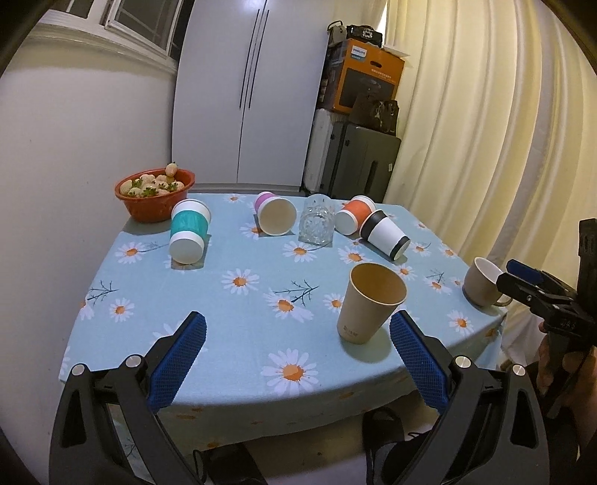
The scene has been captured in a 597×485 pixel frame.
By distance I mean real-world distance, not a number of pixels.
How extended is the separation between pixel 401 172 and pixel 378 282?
1.243 metres

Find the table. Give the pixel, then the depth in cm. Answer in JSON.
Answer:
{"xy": [209, 294], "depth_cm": 29.6}

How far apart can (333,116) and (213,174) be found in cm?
94.7

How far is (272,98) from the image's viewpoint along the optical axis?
1.349 metres

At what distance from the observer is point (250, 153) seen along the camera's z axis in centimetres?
155.8

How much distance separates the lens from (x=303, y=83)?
132.6 cm

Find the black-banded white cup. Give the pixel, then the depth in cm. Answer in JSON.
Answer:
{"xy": [384, 232], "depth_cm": 43.7}

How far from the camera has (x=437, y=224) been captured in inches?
43.03

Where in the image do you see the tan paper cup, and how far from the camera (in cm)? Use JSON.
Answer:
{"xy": [369, 302], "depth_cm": 22.0}

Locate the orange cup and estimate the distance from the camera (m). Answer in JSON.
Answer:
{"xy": [353, 214], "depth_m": 0.471}

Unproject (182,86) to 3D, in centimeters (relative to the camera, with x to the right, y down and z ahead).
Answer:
(-79.3, -110.0, 111.7)

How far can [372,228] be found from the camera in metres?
0.449

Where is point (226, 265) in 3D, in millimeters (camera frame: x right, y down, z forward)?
(-116, 25, 353)

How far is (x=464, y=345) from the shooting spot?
0.304 meters

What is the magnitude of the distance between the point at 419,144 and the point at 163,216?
1318 mm

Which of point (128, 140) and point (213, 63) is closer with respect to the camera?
point (128, 140)

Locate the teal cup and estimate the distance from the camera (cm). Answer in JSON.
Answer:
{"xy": [188, 231], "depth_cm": 31.5}

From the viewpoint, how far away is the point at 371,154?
123.2 cm

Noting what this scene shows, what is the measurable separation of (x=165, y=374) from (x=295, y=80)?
1.749m

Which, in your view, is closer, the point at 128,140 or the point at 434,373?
the point at 434,373

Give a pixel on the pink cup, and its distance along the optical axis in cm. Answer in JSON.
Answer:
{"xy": [275, 213], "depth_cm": 42.7}

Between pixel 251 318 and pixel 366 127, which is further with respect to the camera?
pixel 366 127

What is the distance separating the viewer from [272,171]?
168.7 cm
